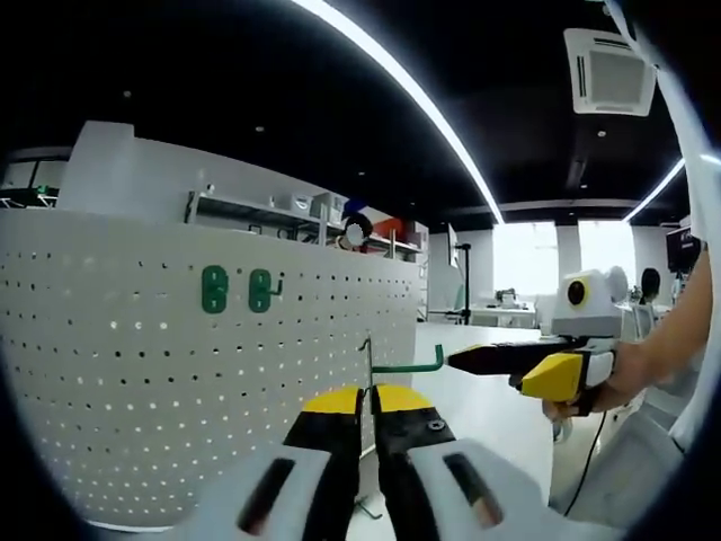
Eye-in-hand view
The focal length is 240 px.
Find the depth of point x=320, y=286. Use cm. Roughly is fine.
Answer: 29 cm
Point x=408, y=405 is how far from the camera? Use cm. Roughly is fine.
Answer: 8 cm
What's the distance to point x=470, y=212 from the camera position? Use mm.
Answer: 4748 mm
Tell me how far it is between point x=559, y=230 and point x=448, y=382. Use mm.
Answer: 5730 mm
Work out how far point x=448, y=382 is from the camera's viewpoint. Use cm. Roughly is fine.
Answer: 72 cm
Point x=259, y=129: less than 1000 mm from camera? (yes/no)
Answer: no
